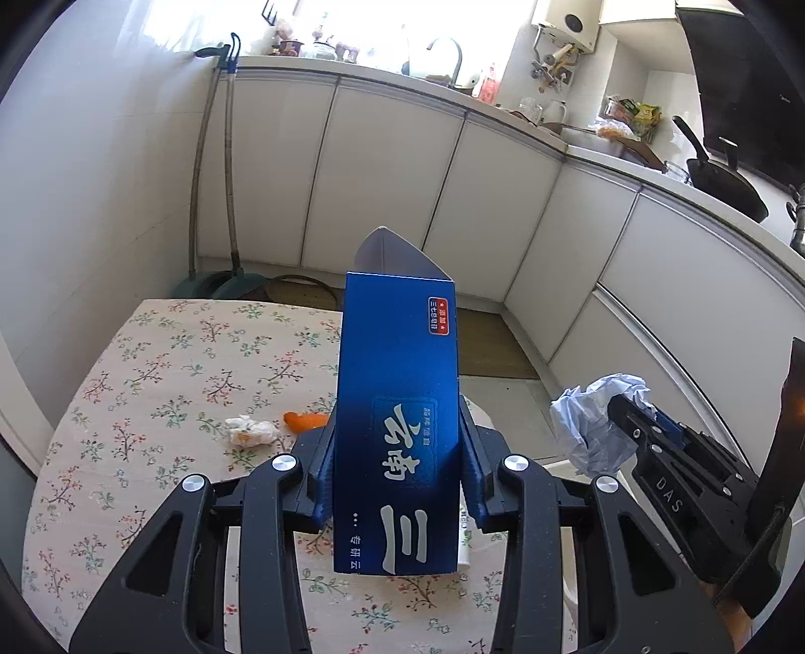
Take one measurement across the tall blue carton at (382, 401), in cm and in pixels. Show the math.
Physical size ≈ 3.8 cm
Edges: (337, 400), (457, 403)
Size in the image = sqrt((457 - 337)^2 + (403 - 400)^2) = 120 px
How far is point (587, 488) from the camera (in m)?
0.068
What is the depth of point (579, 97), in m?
1.051
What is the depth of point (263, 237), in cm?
92.5
